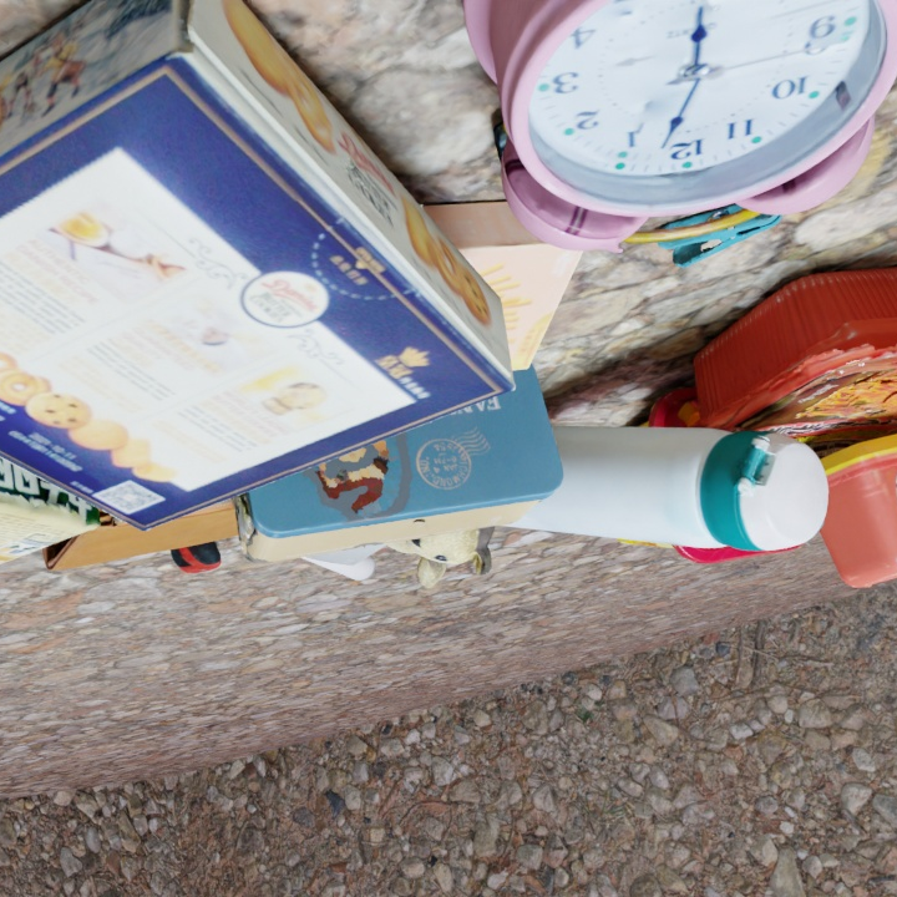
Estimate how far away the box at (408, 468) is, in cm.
61.4
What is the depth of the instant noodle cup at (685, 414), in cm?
79.3
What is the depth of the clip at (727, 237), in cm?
51.5
